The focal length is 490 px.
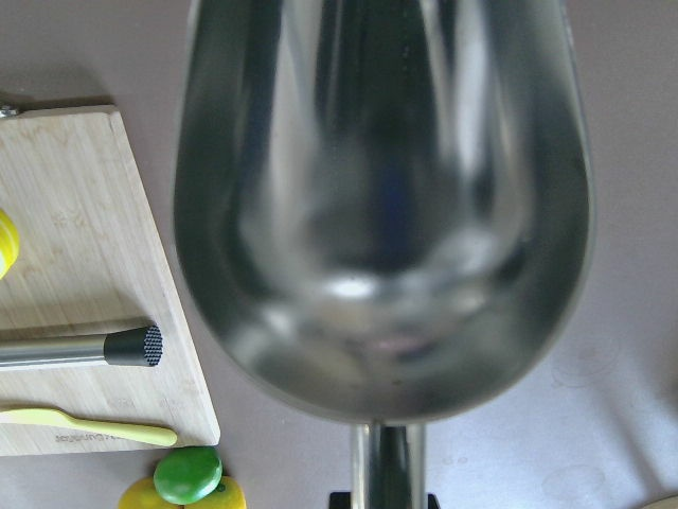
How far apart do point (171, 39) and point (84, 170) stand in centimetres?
10.2

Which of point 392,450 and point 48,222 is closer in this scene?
point 392,450

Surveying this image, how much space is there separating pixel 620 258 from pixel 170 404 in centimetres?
40.1

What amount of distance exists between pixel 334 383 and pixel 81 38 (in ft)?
0.878

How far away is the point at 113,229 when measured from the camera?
34.4 centimetres

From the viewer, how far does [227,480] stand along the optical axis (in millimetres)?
514

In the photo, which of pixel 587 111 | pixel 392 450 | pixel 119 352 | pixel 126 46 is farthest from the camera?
pixel 119 352

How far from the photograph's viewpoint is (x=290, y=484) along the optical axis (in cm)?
54.3

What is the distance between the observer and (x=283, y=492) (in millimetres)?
552

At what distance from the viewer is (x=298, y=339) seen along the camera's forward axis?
16.0 centimetres

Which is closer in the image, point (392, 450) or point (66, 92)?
point (392, 450)

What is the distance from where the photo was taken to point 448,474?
53.8cm

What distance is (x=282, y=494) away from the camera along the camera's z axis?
1.819ft

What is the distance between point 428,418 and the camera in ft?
0.497

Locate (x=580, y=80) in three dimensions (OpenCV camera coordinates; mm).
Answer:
(151, -109, 307)

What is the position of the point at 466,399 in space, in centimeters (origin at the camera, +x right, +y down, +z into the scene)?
(4.2, 4.9, 16.3)

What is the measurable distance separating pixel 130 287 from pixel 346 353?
0.889ft

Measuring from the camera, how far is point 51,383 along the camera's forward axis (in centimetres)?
42.7

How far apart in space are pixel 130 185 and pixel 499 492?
508mm

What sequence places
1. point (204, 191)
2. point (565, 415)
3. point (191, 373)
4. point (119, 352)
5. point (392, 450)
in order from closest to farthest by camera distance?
point (392, 450)
point (204, 191)
point (119, 352)
point (191, 373)
point (565, 415)

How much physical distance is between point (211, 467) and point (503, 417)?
11.44 inches

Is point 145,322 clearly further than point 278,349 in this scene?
Yes

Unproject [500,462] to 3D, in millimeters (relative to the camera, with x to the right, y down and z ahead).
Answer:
(173, 226, 528)
